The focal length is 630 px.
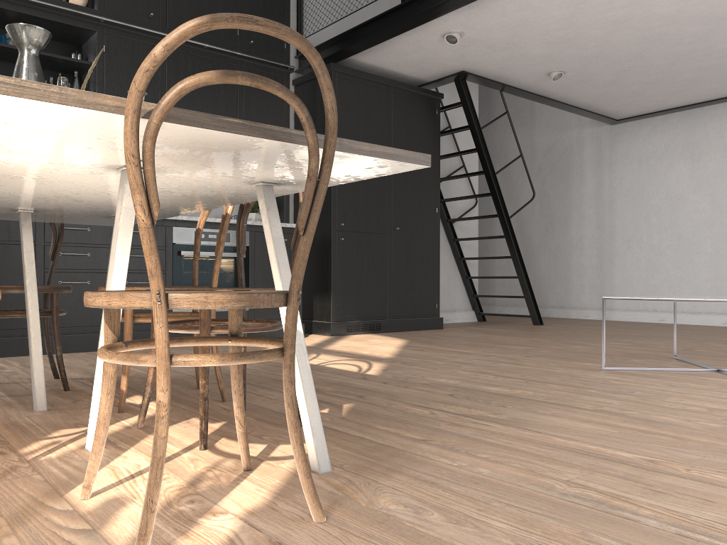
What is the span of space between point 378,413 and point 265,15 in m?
4.14

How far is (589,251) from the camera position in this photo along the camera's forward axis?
8133mm

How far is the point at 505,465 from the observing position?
5.30 ft

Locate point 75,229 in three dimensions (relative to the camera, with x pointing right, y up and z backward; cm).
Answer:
(-189, 32, -414)

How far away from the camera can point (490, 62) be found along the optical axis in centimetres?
570

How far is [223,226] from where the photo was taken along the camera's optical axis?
2.45 metres

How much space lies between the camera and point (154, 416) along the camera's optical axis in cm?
218

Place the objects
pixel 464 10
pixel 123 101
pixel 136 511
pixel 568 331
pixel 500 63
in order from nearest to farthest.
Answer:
1. pixel 123 101
2. pixel 136 511
3. pixel 464 10
4. pixel 500 63
5. pixel 568 331

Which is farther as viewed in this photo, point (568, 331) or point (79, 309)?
point (568, 331)

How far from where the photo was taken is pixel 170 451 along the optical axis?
5.71 feet

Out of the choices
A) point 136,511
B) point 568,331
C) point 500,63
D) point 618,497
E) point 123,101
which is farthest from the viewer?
point 568,331

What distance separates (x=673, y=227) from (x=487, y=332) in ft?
9.86

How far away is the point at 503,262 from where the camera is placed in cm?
919

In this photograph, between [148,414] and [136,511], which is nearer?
[136,511]

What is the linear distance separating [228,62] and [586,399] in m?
3.92

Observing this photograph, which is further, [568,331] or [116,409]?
[568,331]

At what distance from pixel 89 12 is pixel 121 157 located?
3.63 meters

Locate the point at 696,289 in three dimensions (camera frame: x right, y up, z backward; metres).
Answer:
(3.75, -0.14, -7.11)

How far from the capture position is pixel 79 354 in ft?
13.3

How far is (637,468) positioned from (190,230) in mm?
3728

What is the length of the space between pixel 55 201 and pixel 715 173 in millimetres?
6937

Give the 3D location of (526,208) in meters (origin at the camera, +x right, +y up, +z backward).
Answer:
(2.30, 0.97, -8.89)

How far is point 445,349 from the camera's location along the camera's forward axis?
4.41 metres
